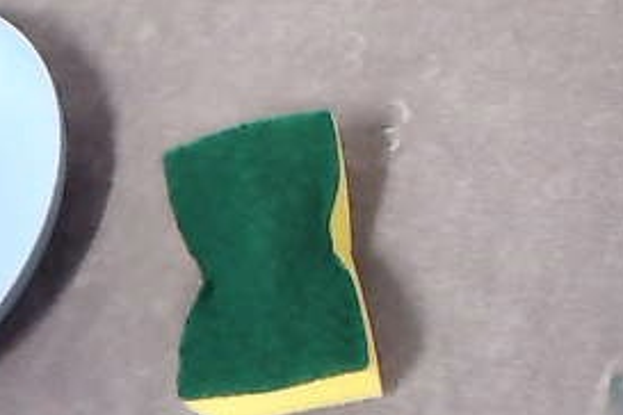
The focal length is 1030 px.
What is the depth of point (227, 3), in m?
0.448
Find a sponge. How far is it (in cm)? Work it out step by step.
Pixel: (277, 331)
Edges: (236, 128), (284, 414)
Span in pixels = √((284 − 236)² + (414 − 128)²) = 290 px
Physical span ≈ 10.3 cm
Distance = focal length × physical span ÷ span in pixels = 1030 × 10.3 ÷ 290 = 36.6 cm
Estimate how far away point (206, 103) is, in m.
0.429
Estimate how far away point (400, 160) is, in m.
0.384
